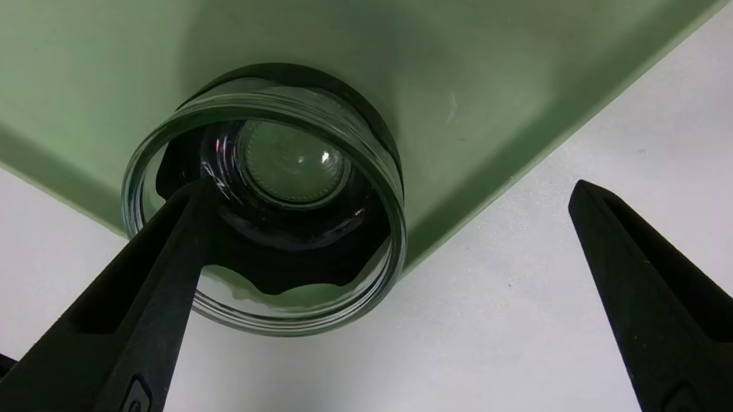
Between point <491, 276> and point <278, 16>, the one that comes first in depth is point <278, 16>.
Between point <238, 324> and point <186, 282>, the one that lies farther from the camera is point <238, 324>.
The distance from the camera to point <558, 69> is 14.6 centimetres.
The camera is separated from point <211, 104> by 10.5 centimetres.
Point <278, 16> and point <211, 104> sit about 5.1 centimetres from each other.
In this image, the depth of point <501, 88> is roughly 15.0 centimetres.
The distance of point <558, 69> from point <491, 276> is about 8.8 centimetres.
